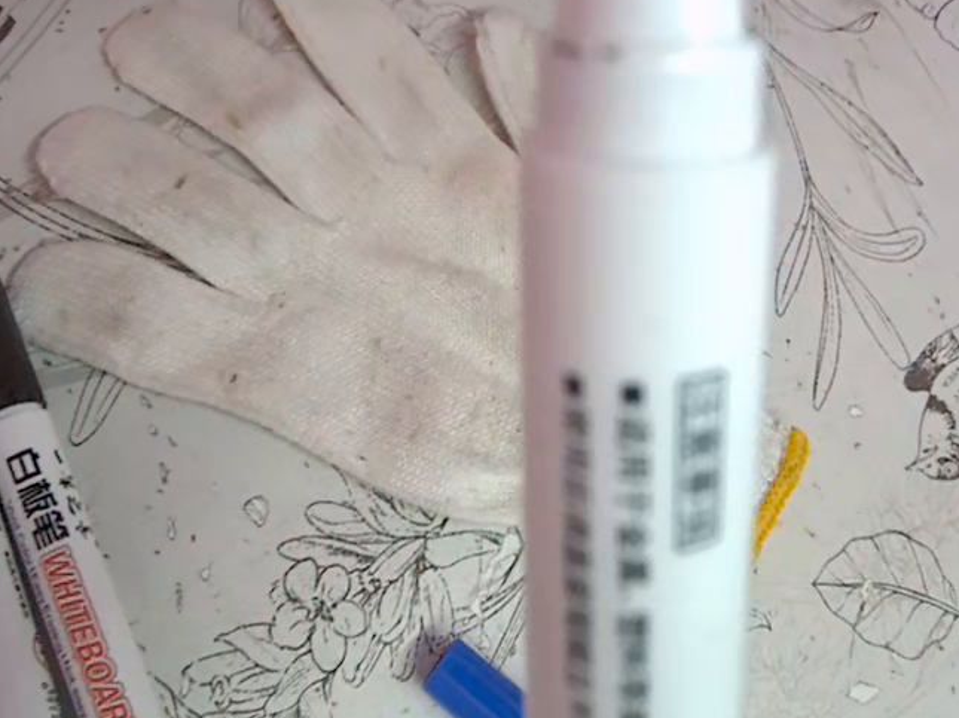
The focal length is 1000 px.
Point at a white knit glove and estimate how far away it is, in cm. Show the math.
Location: (345, 323)
Opposite edges: (241, 416), (407, 30)
Size in pixels = sqrt((407 - 241)^2 + (416 - 30)^2) = 420 px
Actual size: about 11.8 cm
Distance from the camera = focal length * actual size / size in pixels = 1000 * 11.8 / 420 = 28.1 cm
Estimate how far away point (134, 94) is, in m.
0.27
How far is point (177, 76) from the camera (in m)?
0.27
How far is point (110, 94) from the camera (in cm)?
26.4
